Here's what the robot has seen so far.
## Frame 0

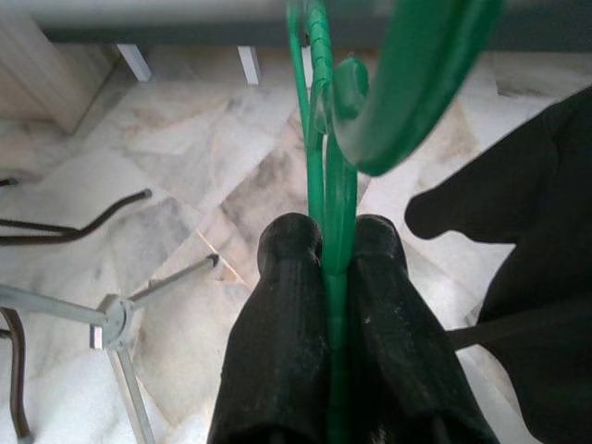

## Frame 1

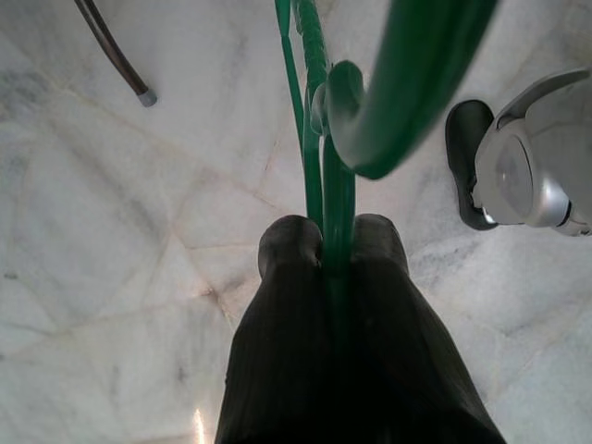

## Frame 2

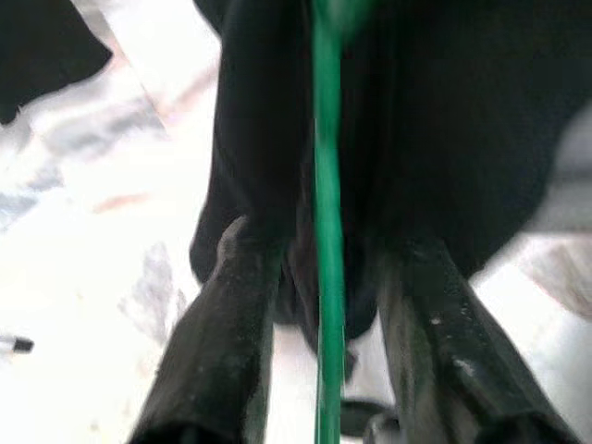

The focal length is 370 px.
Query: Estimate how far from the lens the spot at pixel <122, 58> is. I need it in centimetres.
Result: 98.7
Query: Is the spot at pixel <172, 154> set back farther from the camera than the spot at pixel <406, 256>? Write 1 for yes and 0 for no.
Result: 1
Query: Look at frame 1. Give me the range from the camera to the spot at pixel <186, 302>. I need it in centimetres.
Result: 70.9
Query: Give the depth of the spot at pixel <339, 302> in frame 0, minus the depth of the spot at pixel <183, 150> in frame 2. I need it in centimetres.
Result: -82.6
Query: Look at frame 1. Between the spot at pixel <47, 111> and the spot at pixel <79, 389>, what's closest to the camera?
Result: spot at pixel <47, 111>
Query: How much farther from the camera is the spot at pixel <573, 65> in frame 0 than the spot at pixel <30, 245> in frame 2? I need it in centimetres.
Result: 15.7
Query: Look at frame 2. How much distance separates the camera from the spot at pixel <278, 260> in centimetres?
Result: 7.5
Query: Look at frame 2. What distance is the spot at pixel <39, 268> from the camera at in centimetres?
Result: 82.4
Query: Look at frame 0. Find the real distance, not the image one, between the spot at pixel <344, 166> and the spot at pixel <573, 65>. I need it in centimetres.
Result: 126.0
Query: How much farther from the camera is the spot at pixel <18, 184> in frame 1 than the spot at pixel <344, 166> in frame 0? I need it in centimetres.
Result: 61.0
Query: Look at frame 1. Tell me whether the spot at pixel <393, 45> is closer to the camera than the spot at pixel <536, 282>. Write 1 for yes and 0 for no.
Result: 1
